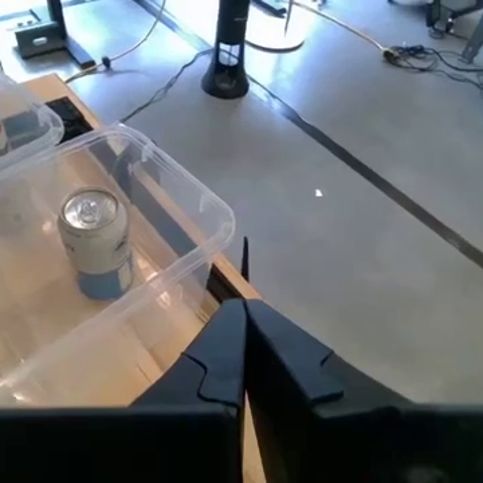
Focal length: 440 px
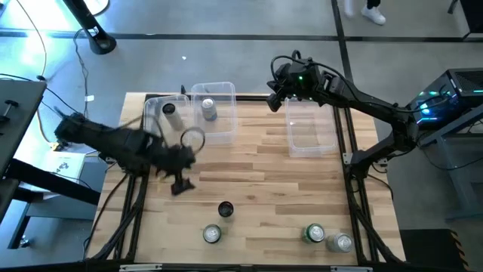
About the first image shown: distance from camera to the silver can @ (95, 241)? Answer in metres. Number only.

0.406

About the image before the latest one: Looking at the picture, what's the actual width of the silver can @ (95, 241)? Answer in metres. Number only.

0.059

